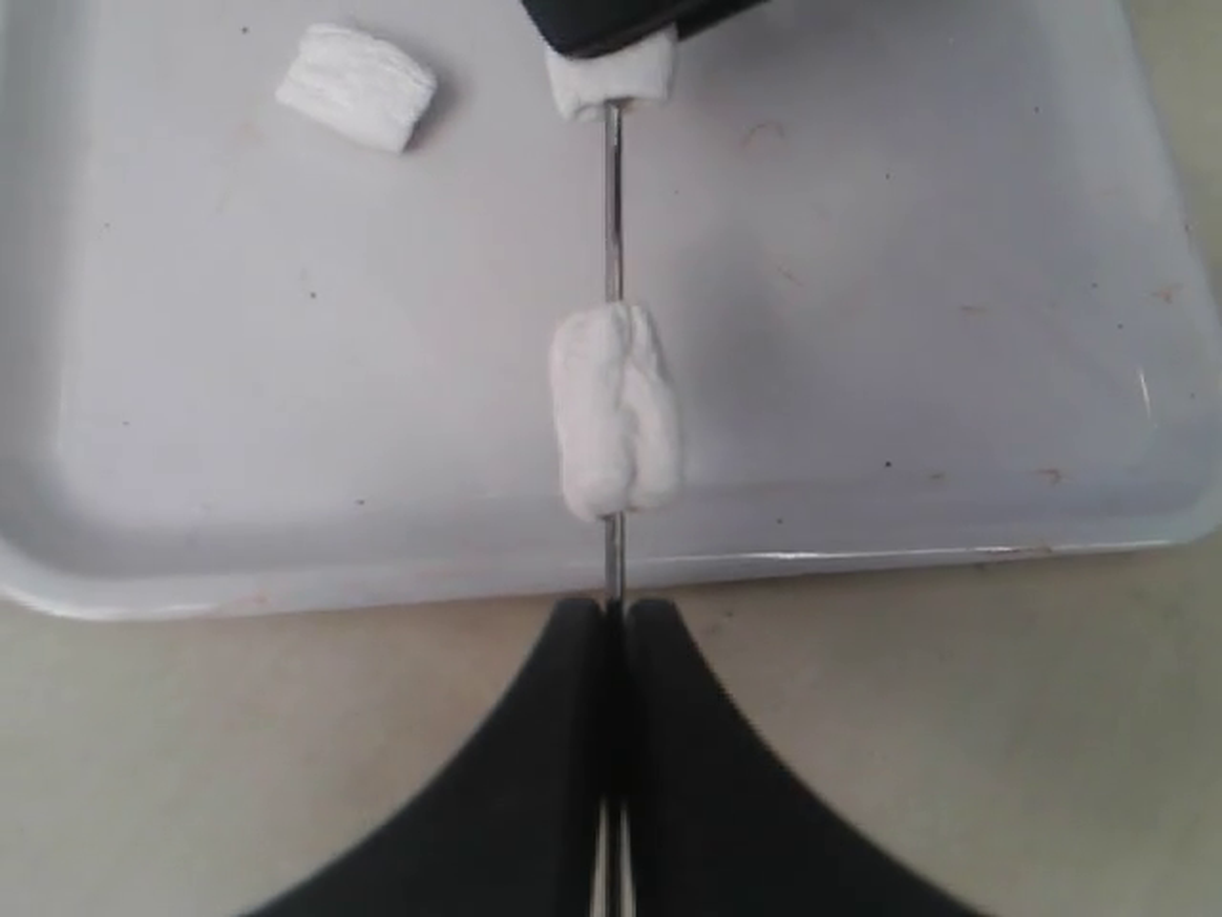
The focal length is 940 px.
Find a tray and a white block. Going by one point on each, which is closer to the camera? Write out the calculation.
Tray: at (913, 262), depth ≈ 21.2 cm
White block: at (350, 81), depth ≈ 19.1 cm
Comparison: 19.1 < 21.2
Answer: white block
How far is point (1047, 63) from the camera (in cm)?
23.9
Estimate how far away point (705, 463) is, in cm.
18.6
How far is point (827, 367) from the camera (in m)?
0.199
